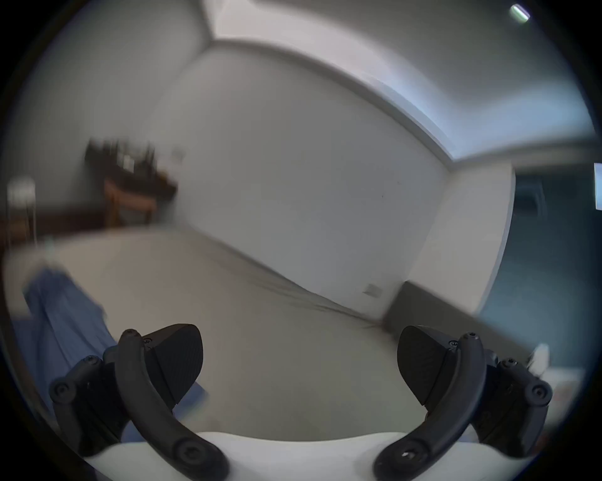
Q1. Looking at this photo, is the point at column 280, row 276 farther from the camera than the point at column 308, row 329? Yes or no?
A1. yes

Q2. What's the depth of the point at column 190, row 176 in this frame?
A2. Roughly 4.3 feet.

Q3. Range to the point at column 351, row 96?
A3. Maybe 4.3 feet.

